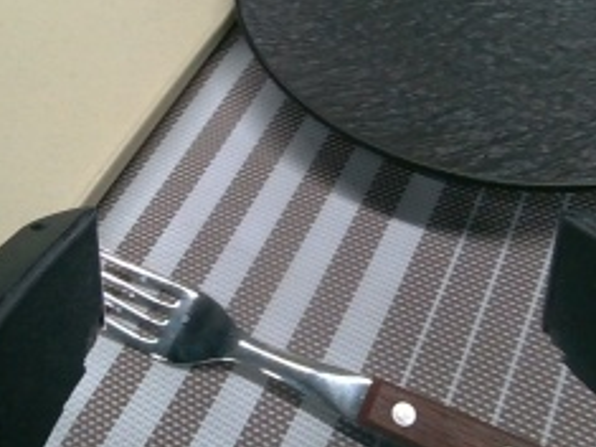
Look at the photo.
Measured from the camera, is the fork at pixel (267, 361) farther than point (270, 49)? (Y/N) N
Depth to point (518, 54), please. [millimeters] about 200 mm
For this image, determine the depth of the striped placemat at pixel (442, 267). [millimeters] about 178 mm
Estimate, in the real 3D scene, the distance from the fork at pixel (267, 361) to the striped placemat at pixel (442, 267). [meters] about 0.062 m
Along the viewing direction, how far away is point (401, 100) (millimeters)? about 187 mm
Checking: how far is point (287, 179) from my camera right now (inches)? about 7.8 in
